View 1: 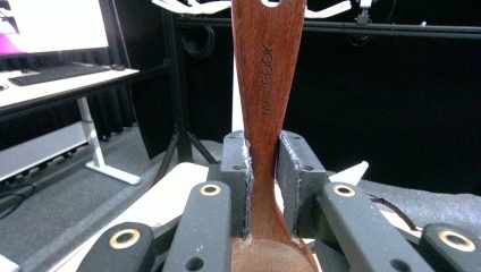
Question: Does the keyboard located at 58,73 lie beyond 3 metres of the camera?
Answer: No

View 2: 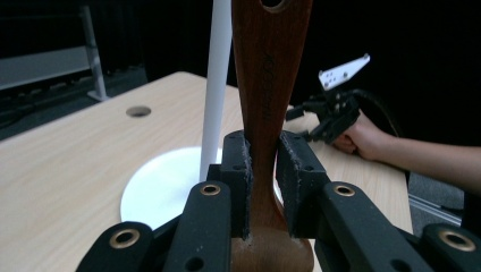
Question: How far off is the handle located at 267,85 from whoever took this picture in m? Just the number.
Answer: 0.09

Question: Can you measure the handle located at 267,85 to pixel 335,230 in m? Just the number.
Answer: 0.05

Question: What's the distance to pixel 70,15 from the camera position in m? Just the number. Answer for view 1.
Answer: 1.50

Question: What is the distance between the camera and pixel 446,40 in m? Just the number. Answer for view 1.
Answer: 1.02

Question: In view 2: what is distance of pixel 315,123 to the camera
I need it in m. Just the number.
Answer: 0.56

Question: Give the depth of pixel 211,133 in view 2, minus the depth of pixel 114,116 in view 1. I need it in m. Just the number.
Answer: -2.08

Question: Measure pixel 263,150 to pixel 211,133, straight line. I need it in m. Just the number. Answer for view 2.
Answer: 0.18

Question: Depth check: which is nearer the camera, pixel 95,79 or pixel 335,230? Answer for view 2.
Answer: pixel 335,230

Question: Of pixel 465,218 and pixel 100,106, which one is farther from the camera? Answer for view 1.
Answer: pixel 100,106

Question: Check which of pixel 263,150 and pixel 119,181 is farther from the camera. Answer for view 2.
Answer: pixel 119,181

